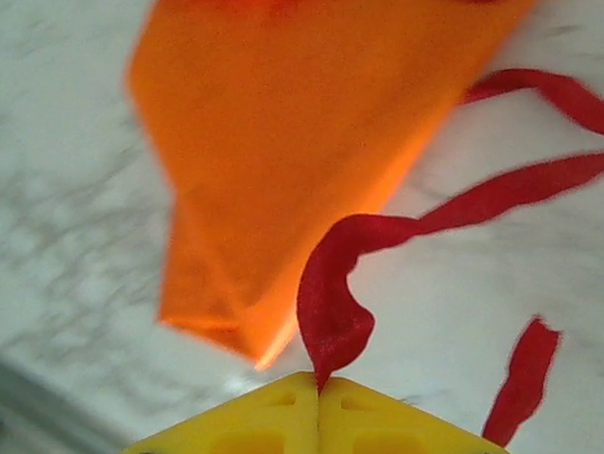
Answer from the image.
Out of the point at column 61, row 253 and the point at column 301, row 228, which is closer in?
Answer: point at column 301, row 228
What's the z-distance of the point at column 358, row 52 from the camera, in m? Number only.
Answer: 0.273
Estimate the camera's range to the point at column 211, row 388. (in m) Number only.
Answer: 0.342
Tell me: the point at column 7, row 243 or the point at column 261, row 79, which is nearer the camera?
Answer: point at column 261, row 79
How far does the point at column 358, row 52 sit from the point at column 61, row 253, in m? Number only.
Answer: 0.285
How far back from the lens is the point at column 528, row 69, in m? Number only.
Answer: 0.269
